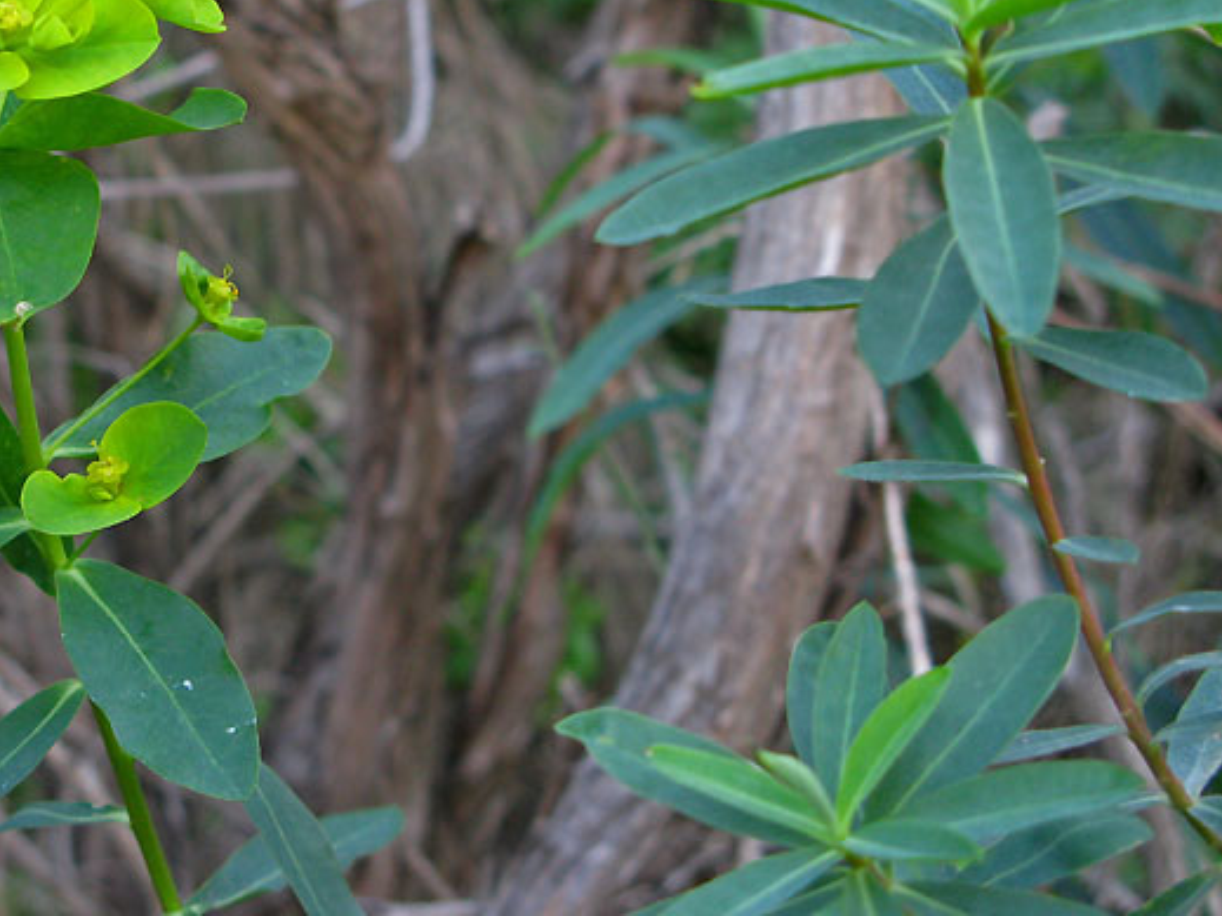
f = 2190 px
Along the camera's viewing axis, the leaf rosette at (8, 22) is 198 mm out.
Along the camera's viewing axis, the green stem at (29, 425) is 217 mm out.
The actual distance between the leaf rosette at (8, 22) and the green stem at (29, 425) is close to 43 mm.
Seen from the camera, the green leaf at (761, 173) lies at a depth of 213 mm.
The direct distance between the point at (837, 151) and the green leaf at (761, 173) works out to 8 mm.
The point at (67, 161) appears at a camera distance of 205 mm.
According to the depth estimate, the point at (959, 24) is 206 mm from the camera.
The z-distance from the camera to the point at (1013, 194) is 198 mm.
